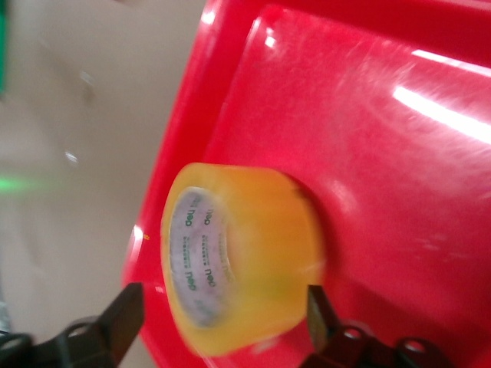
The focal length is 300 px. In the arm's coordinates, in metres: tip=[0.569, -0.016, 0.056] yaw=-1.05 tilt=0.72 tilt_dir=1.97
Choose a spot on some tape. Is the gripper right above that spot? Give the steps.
Tape: pixel (242, 258)
Going straight down, the gripper lands at: (227, 293)
Offset right in the image ≈ 0.020 m
Offset up in the image ≈ 0.024 m
Image right, in the arm's axes = (cos(yaw), sin(yaw)) = (cos(-1.05), sin(-1.05)) = (0.498, -0.867)
Image up, in the arm's axes = (-sin(yaw), cos(yaw)) = (0.867, 0.498)
Move = offset right × image right + offset up × image up = 0.020 × (0.498, -0.867) + 0.024 × (0.867, 0.498) = (0.031, -0.005) m
New position = tip + move = (0.569, -0.016) + (0.031, -0.005) = (0.600, -0.021) m
Distance to move = √(0.031² + (-0.005)²) = 0.031 m
Lined up (within 0.02 m)? 0.031 ≥ 0.02, so no
